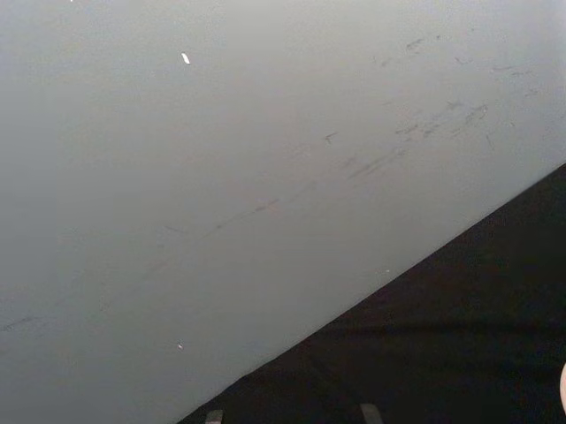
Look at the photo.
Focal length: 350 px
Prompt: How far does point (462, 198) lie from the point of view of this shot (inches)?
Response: About 15.8 inches.

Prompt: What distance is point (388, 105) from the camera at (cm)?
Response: About 42.7 centimetres.

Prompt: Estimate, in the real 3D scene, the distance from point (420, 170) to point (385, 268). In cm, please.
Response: About 16.8 centimetres.

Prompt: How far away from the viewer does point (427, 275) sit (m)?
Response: About 0.319 metres.

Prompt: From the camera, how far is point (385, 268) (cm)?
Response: About 36.4 centimetres.

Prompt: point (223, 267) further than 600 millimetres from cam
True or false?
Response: False.

